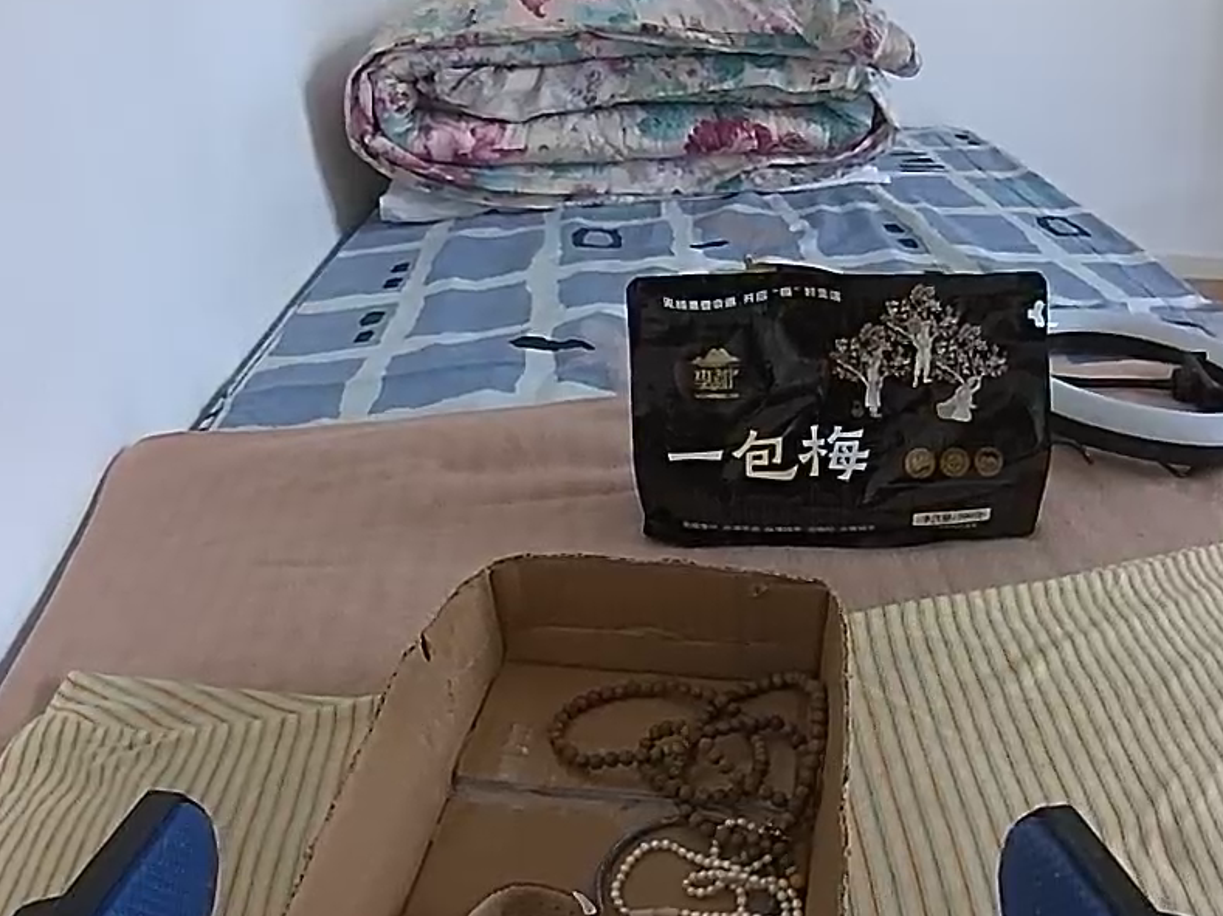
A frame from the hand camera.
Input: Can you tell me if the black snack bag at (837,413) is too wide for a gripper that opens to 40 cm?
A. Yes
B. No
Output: B.
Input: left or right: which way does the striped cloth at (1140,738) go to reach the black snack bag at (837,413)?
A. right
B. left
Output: B.
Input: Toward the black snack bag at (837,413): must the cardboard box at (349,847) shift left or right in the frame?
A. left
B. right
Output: B.
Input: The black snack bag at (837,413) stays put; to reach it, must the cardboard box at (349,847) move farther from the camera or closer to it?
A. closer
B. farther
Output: B.
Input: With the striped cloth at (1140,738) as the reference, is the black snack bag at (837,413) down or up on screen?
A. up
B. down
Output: A.
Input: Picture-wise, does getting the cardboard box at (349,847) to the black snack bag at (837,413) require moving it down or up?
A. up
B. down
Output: A.
